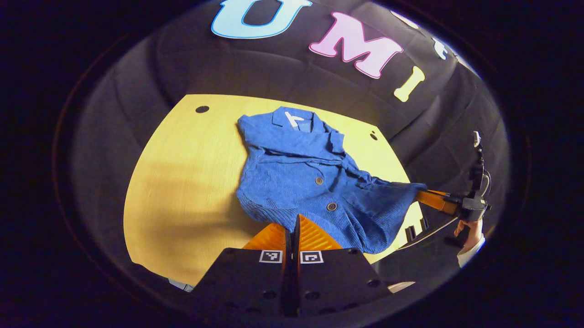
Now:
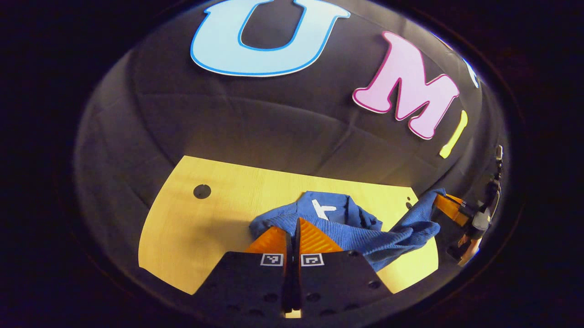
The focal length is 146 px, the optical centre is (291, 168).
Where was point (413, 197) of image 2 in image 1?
[380, 136]
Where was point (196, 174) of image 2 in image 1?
[197, 106]
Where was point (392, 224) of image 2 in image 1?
[357, 146]
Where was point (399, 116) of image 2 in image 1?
[345, 59]
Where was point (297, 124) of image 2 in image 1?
[272, 63]
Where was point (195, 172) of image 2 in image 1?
[197, 106]
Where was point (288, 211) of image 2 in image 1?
[267, 122]
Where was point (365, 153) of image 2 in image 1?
[324, 85]
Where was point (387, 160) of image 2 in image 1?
[345, 93]
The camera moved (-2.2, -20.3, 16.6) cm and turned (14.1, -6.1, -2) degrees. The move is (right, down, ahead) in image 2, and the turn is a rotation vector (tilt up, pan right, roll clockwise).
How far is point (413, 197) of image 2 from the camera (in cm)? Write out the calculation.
In image 1: (380, 136)
Lens distortion: too large to triangulate
Depth by eye ≈ 58.3 cm
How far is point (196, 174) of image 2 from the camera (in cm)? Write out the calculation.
In image 1: (197, 106)
Lens distortion: too large to triangulate
Depth by eye ≈ 40.7 cm
